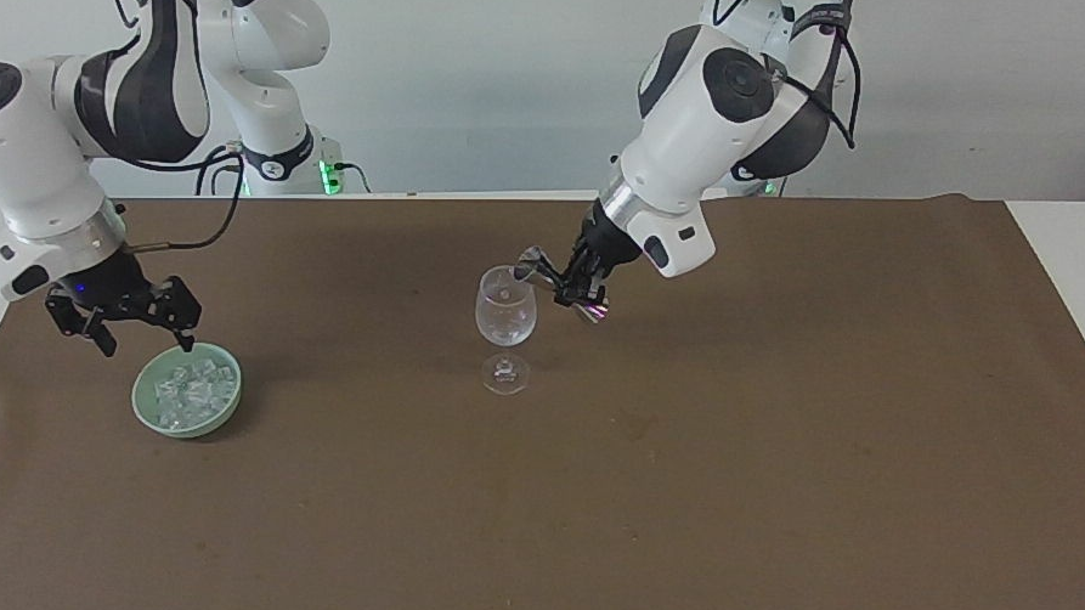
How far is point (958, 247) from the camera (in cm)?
120.7
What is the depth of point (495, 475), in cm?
95.6
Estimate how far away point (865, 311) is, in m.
1.115
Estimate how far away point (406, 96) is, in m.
1.804
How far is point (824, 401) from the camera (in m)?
1.023
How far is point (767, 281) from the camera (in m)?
1.146
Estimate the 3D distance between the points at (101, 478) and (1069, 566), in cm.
119.8
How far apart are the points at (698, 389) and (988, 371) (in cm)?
42.5
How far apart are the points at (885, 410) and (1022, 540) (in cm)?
21.7
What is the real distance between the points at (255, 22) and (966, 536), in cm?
116.9
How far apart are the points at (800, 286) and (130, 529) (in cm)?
98.6
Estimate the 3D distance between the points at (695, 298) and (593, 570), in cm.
45.8
